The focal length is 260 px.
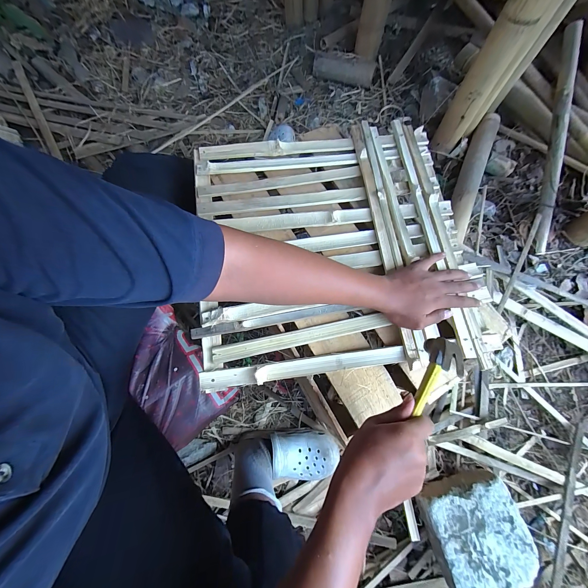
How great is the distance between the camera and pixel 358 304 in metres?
0.391

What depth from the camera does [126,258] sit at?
214 mm

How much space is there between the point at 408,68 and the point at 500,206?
0.719 metres

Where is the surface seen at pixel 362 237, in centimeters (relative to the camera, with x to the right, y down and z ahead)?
(13.4, -11.1, 50.0)

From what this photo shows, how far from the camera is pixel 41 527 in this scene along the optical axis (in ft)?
0.609

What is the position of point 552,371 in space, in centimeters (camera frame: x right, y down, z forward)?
(77.2, 23.0, 76.3)

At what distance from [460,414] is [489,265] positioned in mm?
444

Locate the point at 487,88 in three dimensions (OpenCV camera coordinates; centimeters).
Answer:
(58.7, -62.4, 77.4)

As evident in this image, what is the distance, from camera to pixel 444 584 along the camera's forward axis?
23.99 inches

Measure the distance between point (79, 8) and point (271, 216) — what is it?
145.7cm

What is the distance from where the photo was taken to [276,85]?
1127 millimetres

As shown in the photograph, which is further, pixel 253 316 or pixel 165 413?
pixel 165 413

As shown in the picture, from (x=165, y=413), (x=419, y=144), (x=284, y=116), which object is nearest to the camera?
(x=165, y=413)

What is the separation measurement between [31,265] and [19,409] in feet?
0.357

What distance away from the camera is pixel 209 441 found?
0.708m

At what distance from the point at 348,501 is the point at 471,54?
60.99 inches

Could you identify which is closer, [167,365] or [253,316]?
[253,316]

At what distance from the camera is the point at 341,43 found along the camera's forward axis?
3.618 ft

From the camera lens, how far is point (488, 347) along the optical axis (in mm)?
422

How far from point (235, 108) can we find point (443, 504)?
56.13 inches

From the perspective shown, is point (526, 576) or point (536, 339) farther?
point (536, 339)

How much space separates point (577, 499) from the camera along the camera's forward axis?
0.658 meters

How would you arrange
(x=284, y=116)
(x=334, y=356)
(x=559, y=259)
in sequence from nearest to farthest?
(x=334, y=356), (x=559, y=259), (x=284, y=116)
